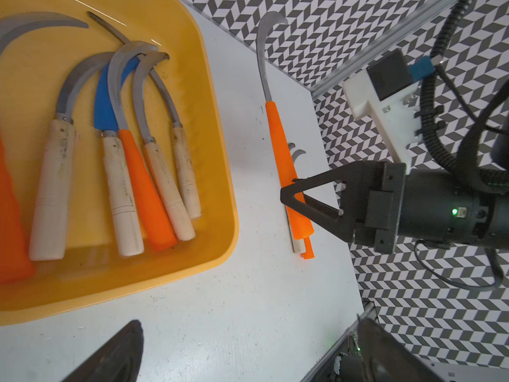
| the yellow storage box at (212, 107) left-right relation to gripper | Left. |
| the yellow storage box at (212, 107) ahead of fingertips along the gripper's axis | 26 cm. |
